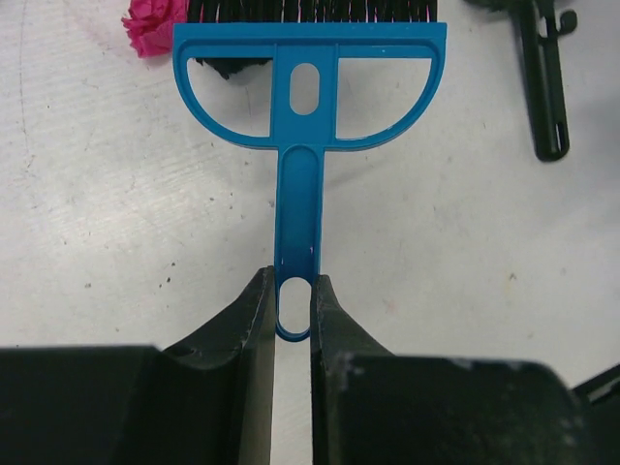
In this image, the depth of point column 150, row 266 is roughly 23.7 cm.
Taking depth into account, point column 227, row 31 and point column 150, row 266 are 15.0 cm apart.
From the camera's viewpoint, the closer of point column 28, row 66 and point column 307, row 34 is point column 307, row 34.
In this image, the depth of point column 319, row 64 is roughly 14.8 cm.
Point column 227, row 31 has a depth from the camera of 14.6 cm.
